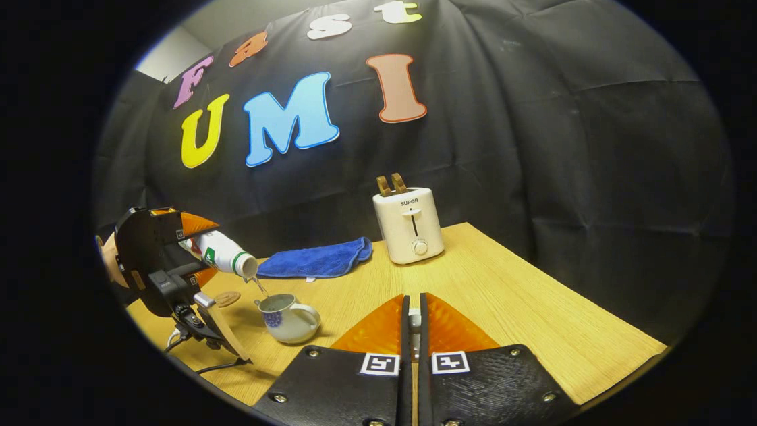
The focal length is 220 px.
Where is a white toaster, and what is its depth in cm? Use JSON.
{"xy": [407, 225], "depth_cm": 43.7}
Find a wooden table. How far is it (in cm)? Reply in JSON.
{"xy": [515, 319], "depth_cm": 19.1}
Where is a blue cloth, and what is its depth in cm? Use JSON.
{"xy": [312, 258], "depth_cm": 49.3}
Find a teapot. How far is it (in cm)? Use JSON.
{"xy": [289, 319], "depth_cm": 19.8}
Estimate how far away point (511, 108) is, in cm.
53.1
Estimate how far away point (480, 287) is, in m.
0.286
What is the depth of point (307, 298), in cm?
34.1
